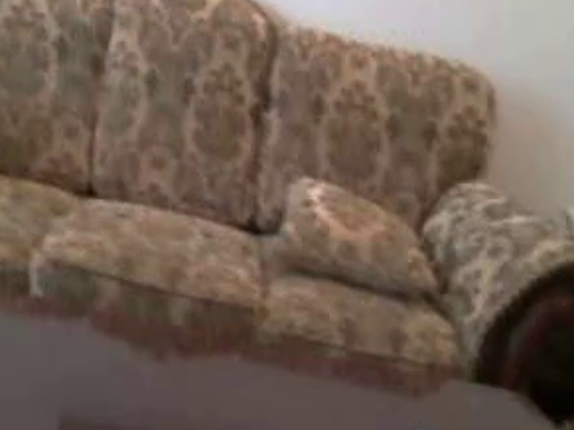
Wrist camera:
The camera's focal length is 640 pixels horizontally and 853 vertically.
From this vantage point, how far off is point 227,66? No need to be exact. 2.12 meters
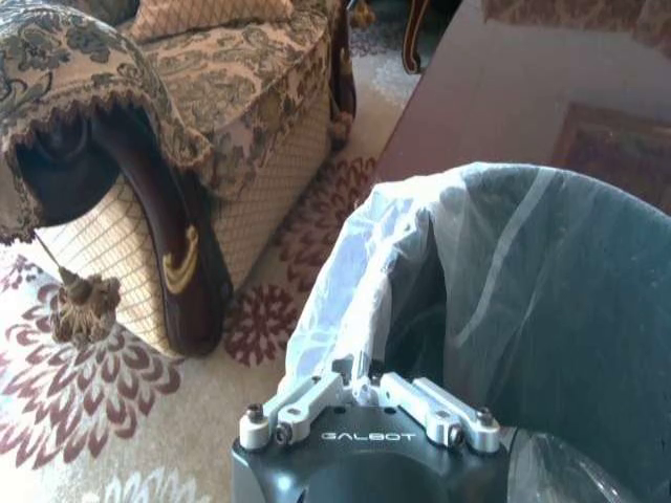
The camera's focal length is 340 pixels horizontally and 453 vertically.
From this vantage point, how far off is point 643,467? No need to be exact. 0.23 meters
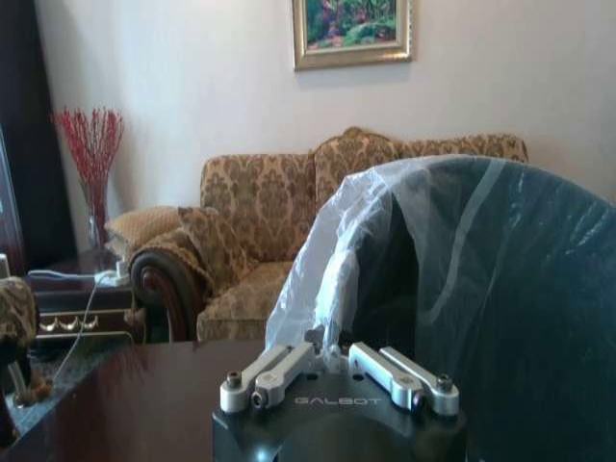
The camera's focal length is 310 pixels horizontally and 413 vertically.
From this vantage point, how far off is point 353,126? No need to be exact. 2.21 meters
